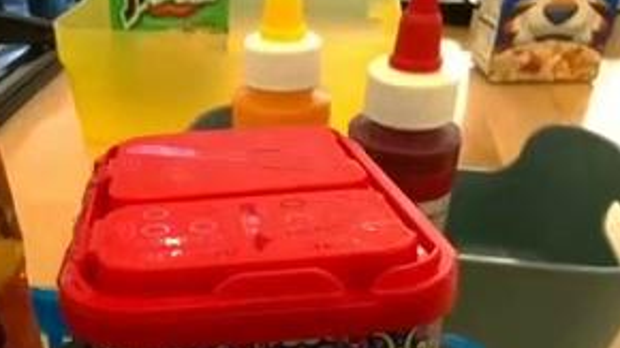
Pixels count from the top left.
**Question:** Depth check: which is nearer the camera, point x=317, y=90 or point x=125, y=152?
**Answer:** Point x=125, y=152.

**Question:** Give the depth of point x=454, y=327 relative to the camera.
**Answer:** 212 millimeters.

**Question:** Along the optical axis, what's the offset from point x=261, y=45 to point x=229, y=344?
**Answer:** -162 millimeters.

